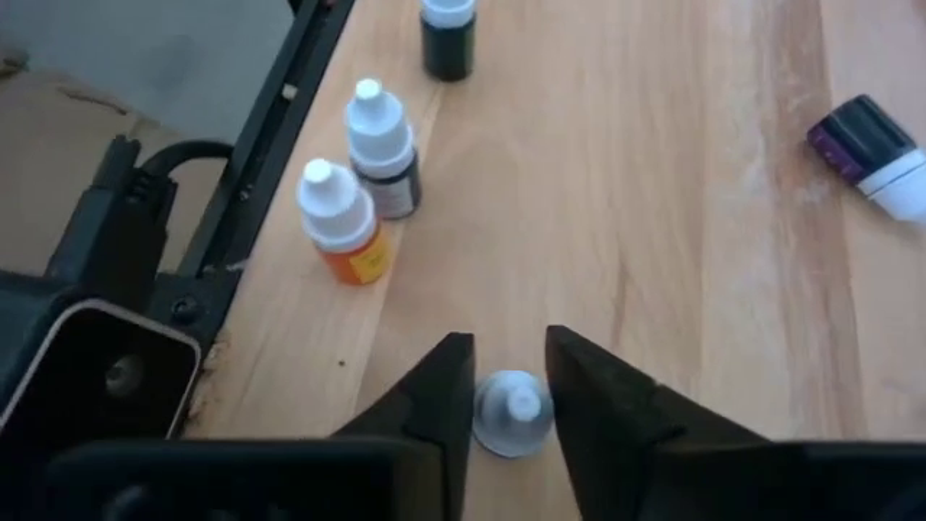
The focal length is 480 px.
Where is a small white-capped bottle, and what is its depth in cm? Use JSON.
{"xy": [381, 136], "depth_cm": 11.4}
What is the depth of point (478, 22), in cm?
17.8
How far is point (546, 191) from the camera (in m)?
0.152
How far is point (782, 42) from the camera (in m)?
0.180
